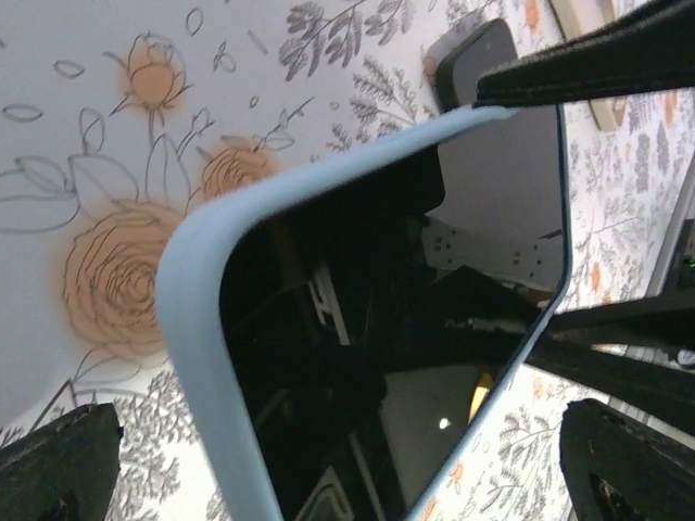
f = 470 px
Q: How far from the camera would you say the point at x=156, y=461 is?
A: 12.4 centimetres.
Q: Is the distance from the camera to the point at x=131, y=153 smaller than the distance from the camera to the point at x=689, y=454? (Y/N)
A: N.
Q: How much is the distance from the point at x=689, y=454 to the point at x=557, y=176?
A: 11.3 centimetres.
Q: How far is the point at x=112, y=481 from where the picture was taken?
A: 9.2 centimetres.
